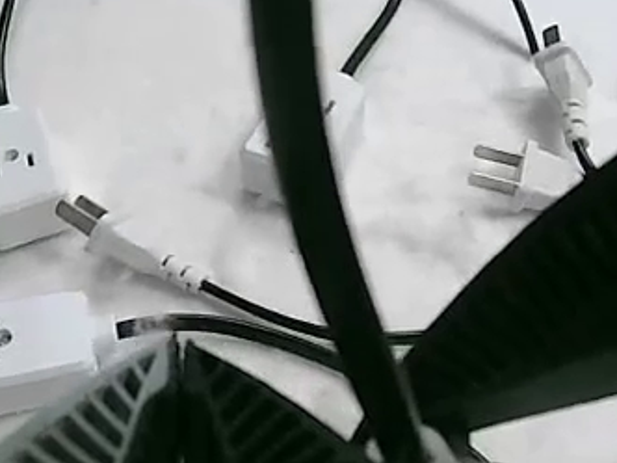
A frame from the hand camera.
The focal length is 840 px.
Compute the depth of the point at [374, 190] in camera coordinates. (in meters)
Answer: 0.285 m
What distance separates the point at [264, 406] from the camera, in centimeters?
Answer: 11.2 cm
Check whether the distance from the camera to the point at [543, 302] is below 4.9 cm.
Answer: no
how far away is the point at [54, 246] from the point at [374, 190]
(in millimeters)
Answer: 112 mm
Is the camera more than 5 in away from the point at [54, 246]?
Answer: yes
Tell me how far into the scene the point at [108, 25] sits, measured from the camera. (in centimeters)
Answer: 35.3 cm
